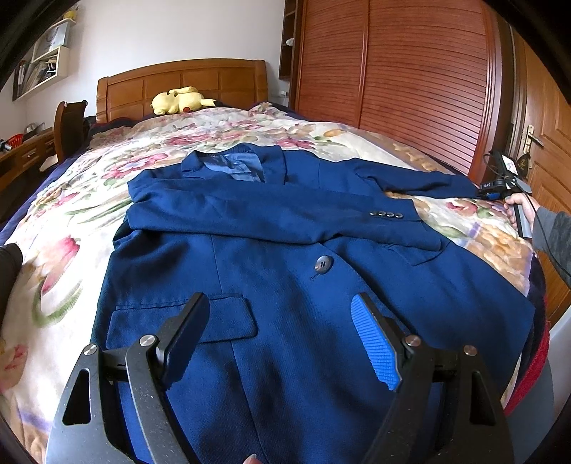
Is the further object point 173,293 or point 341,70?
point 341,70

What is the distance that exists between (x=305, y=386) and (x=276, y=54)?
87.78 inches

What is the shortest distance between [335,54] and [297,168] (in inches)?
43.67

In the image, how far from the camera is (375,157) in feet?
1.896

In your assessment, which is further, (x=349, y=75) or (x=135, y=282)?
(x=349, y=75)

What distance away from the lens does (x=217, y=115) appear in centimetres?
117.8

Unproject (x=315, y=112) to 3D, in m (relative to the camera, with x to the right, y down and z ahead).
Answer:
(0.239, -0.832, 1.273)

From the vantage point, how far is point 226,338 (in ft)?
0.465

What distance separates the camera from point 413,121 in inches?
27.66

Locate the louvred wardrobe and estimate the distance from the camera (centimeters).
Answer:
[410,71], 59.8 centimeters

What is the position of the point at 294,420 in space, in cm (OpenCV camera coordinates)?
(0.9, 10.4, 9.4)

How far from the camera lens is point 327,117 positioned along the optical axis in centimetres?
118.9

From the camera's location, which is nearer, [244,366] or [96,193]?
[244,366]

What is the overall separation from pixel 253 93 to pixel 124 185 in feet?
5.265

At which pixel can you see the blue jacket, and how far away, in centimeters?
(286, 250), 23.9 centimeters

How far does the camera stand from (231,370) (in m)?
0.121

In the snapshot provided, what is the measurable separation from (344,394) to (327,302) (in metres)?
0.081

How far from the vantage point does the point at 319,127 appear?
0.759m

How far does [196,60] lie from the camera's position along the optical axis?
47.34 inches
